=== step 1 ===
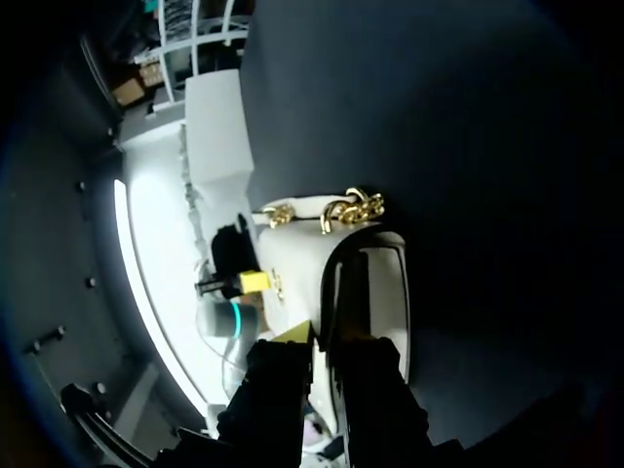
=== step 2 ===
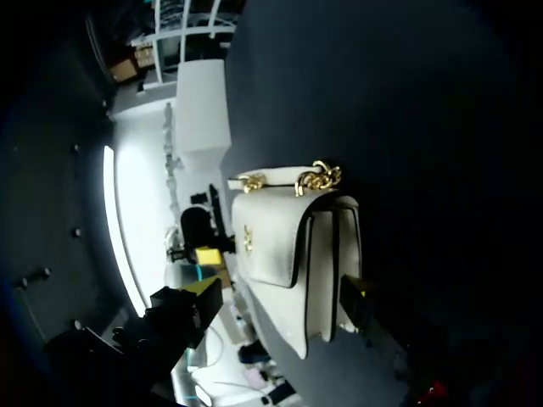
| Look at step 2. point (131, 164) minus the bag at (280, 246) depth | 205.7 cm |
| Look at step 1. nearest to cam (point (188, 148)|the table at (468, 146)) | the table at (468, 146) |
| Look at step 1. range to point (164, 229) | 226.3 cm |
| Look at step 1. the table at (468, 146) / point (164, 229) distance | 315.4 cm |
